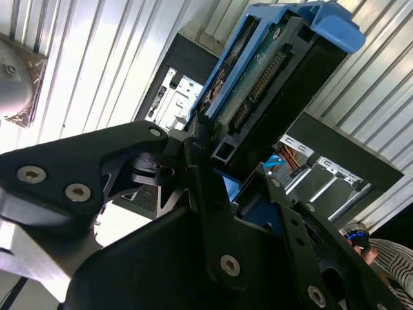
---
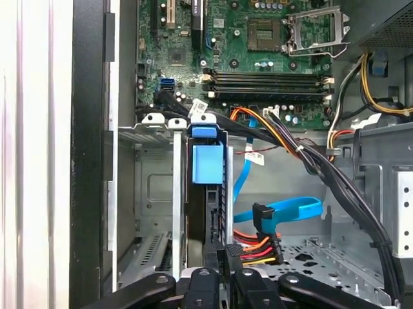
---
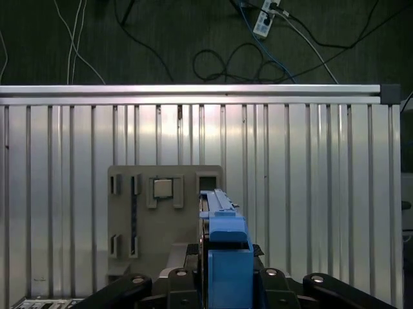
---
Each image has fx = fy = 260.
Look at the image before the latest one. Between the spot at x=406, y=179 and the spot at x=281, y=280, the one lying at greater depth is the spot at x=406, y=179.
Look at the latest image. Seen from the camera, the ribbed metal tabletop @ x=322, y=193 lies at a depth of 0.480 m.
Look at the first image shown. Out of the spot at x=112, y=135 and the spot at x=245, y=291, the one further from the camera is the spot at x=112, y=135.
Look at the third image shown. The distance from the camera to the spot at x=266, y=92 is 0.480 m.
